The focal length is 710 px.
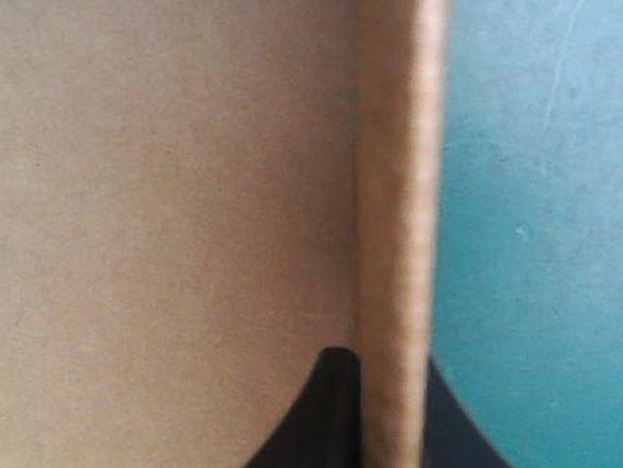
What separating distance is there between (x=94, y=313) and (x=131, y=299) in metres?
0.011

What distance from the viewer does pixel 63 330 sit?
0.189m

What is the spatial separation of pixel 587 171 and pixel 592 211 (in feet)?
0.033

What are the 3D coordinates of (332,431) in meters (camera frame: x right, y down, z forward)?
(0.003, 0.025, 0.091)

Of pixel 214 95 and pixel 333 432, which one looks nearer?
pixel 333 432

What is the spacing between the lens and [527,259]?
175 mm

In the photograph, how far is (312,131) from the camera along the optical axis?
0.549ft

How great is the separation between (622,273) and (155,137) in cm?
11.9

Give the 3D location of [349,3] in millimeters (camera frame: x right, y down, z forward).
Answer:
(8, -51, 157)

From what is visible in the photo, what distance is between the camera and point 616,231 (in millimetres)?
170

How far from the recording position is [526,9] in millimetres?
159

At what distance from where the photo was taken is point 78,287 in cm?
18.5

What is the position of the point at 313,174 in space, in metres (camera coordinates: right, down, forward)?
(0.001, -0.014, 0.170)

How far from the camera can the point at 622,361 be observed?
0.588ft

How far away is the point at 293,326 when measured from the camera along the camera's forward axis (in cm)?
18.2

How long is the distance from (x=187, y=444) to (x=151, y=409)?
0.013 m

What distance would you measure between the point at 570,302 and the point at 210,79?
0.104m

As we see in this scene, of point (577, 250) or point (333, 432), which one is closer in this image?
point (333, 432)

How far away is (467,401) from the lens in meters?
0.186

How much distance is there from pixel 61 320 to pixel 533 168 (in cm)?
12.5

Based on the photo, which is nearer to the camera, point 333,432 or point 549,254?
point 333,432
